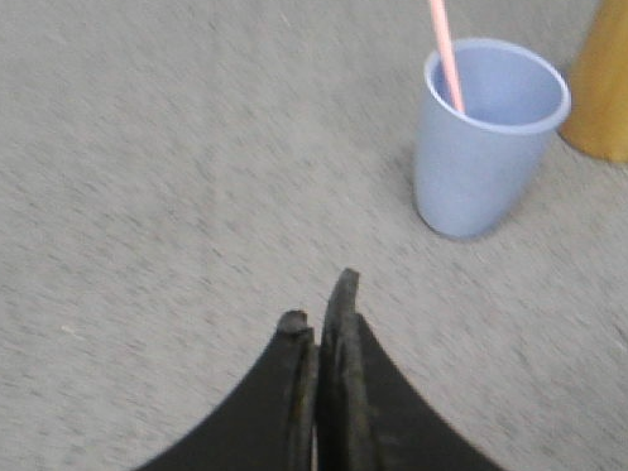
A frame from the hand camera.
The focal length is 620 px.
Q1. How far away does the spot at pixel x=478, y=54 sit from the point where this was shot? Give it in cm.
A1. Approximately 36.4 cm.

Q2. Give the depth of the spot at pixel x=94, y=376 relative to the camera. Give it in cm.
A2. 33.5 cm from the camera.

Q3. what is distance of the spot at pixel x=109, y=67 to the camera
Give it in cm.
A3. Somewhere near 49.8 cm.

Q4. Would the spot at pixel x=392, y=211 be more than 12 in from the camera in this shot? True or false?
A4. True.

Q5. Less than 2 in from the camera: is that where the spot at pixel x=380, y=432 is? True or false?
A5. False.

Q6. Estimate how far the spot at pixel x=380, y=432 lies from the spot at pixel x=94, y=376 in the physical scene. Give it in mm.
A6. About 291 mm, straight-line.

